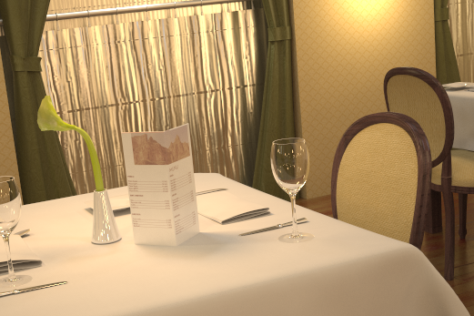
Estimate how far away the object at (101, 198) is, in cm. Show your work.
Opposite edges: (47, 95), (115, 241)
Real size: about 39.5 cm
Size in the image = sqrt((115 - 47)^2 + (241 - 95)^2) = 161 px
Focal length: about 810 px
Distance = focal length * real size / size in the image = 810 * 39.5 / 161 = 198.7 cm
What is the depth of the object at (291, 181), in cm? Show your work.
Opposite edges: (289, 137), (293, 242)
Real size: about 24.0 cm
Size in the image = sqrt((293 - 289)^2 + (242 - 137)^2) = 105 px
Distance = focal length * real size / size in the image = 810 * 24.0 / 105 = 185.1 cm
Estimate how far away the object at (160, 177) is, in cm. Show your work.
Opposite edges: (154, 131), (168, 245)
Real size: about 27.3 cm
Size in the image = sqrt((168 - 154)^2 + (245 - 131)^2) = 115 px
Distance = focal length * real size / size in the image = 810 * 27.3 / 115 = 192.3 cm
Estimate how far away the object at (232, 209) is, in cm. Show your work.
Opposite edges: (196, 199), (268, 212)
Real size: about 20.0 cm
Size in the image = sqrt((268 - 196)^2 + (212 - 199)^2) = 73 px
Distance = focal length * real size / size in the image = 810 * 20.0 / 73 = 221.9 cm
